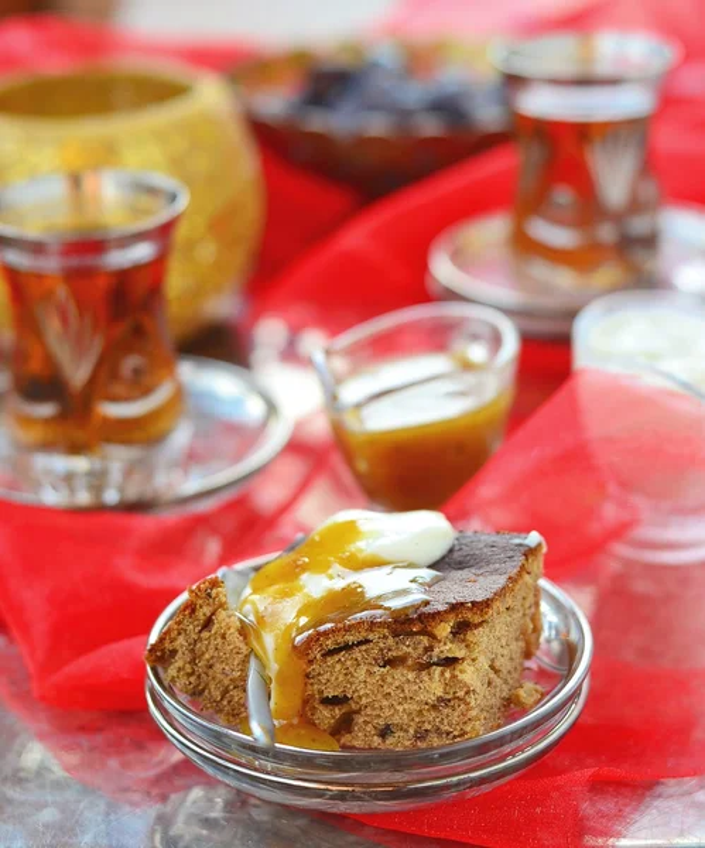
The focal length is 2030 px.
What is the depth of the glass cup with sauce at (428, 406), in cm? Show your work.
Endpoints: (312, 359), (518, 359)
True size ~ 5.7 cm
Size in the image = 518 - 312 = 206 px
Depth = focal length * true size / size in the image = 2030 * 5.7 / 206 = 56.2 cm
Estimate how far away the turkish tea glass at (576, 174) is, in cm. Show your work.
Endpoints: (594, 30), (594, 287)
True size ~ 8.3 cm
Size in the image = 287 - 30 = 257 px
Depth = focal length * true size / size in the image = 2030 * 8.3 / 257 = 65.6 cm
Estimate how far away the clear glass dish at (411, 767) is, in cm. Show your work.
Endpoints: (163, 734), (594, 645)
True size ~ 9.6 cm
Size in the image = sqrt((594 - 163)**2 + (734 - 645)**2) = 440 px
Depth = focal length * true size / size in the image = 2030 * 9.6 / 440 = 44.3 cm
